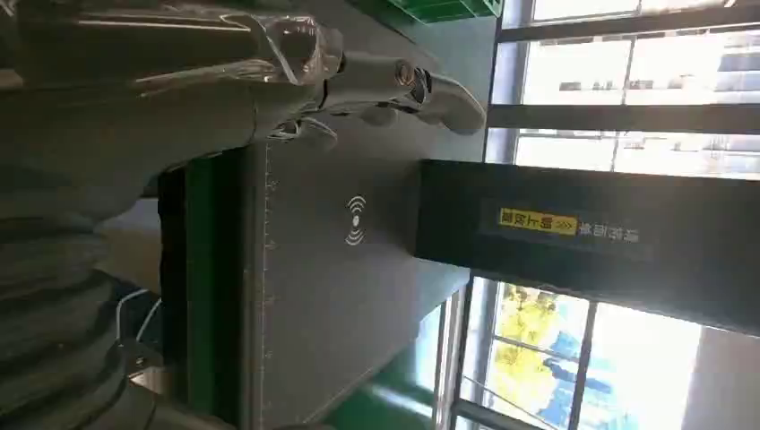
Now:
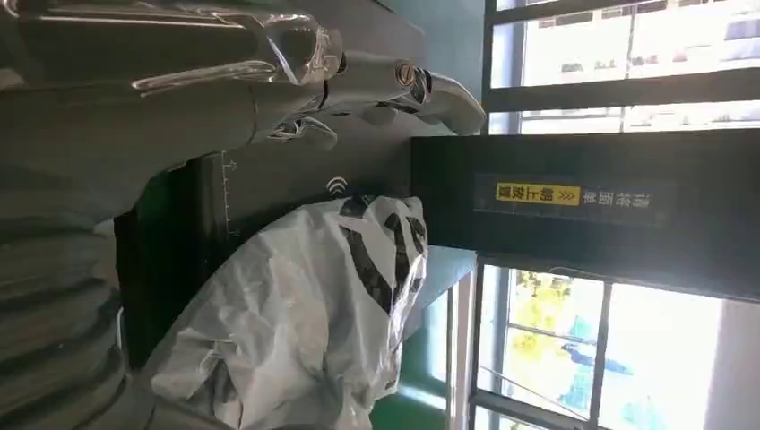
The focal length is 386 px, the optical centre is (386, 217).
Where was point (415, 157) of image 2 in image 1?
[425, 178]
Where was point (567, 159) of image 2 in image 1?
[568, 192]
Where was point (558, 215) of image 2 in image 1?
[556, 243]
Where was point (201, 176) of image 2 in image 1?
[243, 194]
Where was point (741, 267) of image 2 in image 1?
[718, 303]
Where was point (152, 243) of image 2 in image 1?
[194, 252]
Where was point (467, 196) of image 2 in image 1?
[472, 219]
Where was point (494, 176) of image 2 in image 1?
[498, 202]
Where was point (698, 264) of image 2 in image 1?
[680, 298]
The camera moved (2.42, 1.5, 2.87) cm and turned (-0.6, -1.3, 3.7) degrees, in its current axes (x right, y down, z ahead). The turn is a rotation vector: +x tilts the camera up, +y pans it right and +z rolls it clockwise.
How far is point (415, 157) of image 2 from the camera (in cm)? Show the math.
Match in image 1: (425, 178)
Lens distortion: small
Corrected for the turn = (425, 178) rotated by (0.6, 1.3, -3.7) degrees = (431, 171)
Parallax in x = 431 − 415 = 16 px
Pixels from centre = 431 − 386 = 45 px
Depth = (focal length × move right − pixels from centre × move ahead) ÷ parallax = (386 × 2.42 − 45 × 2.87) ÷ 16 = (934.12 − 129.15) ÷ 16 = 804.97 ÷ 16 = 50.3 cm
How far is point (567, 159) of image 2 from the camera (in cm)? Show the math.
Match in image 1: (568, 192)
Lens distortion: small
Corrected for the turn = (568, 192) rotated by (0.6, 1.3, -3.7) degrees = (577, 176)
Parallax in y = 176 − 159 = 17 px
Pixels from centre = 176 − 217 = -41 px
Depth = (focal length × move down − pixels from centre × move ahead) ÷ parallax = (386 × 1.5 − (-41) × 2.87) ÷ 17 = (579 − (-117.67)) ÷ 17 = 696.67 ÷ 17 = 41.0 cm
